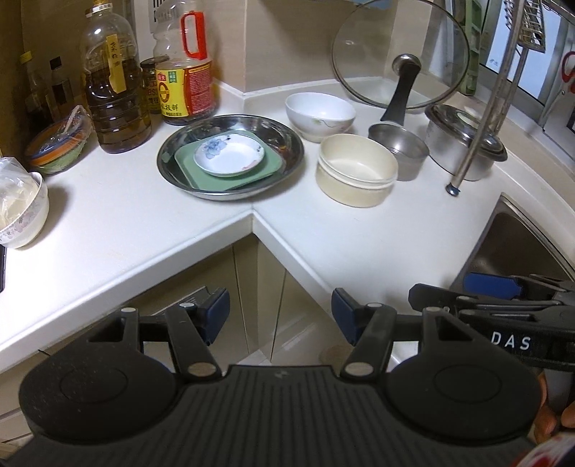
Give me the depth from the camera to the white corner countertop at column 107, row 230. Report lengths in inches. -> 11.7 inches
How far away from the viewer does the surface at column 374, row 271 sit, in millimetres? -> 287 millimetres
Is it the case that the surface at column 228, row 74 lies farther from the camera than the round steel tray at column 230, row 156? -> yes
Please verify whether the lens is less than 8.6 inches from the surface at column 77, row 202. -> no
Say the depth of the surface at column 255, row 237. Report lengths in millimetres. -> 412 millimetres
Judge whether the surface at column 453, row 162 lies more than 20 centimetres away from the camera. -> yes
